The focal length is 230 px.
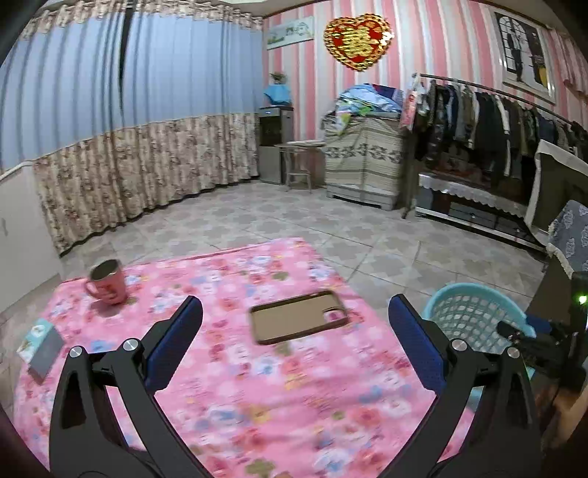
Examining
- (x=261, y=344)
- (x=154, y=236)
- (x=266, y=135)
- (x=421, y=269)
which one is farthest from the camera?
(x=266, y=135)

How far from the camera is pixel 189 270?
0.438m

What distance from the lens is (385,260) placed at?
129.4 centimetres

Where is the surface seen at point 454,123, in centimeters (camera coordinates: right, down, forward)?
(125.1, -86.5, 129.4)

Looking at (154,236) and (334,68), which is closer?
(154,236)

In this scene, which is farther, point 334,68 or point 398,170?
point 334,68

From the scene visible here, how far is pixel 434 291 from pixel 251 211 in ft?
5.306

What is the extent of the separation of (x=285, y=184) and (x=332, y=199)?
809 millimetres

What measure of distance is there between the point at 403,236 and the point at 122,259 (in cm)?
209.3

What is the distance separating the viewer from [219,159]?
2623mm

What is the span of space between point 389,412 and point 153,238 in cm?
188.5

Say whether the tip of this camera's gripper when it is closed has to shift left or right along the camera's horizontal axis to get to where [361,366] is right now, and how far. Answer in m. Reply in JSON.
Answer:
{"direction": "right", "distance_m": 0.086}

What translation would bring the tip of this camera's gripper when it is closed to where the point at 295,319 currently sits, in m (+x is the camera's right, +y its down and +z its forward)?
(0.002, 0.097, 0.202)

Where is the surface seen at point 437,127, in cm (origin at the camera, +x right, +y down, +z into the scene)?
(114.0, -84.5, 139.4)

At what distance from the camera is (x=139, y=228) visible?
5.833 ft

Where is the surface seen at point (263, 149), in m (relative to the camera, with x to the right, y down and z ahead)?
(-0.400, -1.115, 2.833)

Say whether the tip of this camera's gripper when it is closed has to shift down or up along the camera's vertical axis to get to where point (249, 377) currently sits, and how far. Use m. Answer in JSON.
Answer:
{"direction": "down", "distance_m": 0.145}

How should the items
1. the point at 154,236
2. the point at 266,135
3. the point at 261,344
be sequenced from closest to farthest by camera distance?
1. the point at 261,344
2. the point at 154,236
3. the point at 266,135

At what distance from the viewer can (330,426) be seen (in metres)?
0.175

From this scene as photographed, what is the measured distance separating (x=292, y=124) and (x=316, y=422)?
117.71 inches

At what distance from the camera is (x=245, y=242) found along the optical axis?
153.3cm

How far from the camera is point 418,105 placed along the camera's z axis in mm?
1455

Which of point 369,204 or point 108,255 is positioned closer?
point 108,255

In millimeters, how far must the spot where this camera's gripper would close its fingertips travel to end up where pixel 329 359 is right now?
189

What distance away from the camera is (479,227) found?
5.018 ft

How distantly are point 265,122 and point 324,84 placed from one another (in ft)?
2.968

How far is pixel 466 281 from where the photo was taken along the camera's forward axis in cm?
104.4
